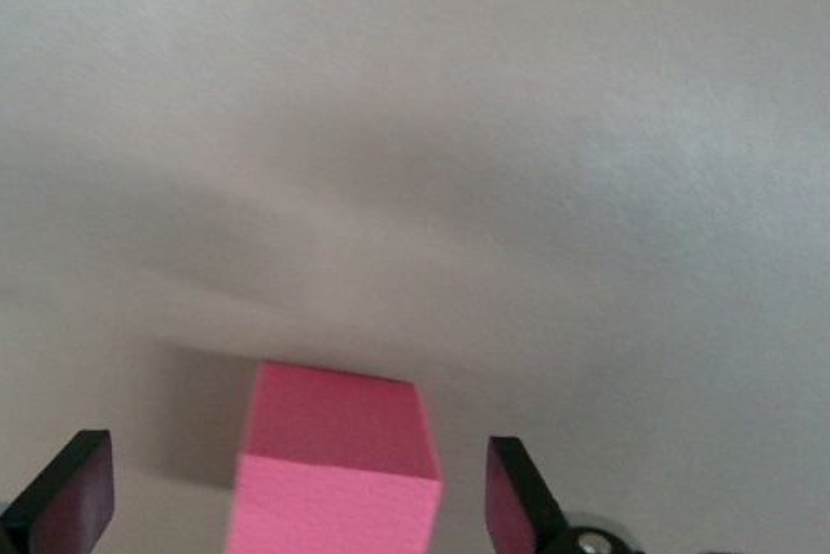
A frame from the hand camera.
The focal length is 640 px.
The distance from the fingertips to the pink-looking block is 3.1 centimeters.
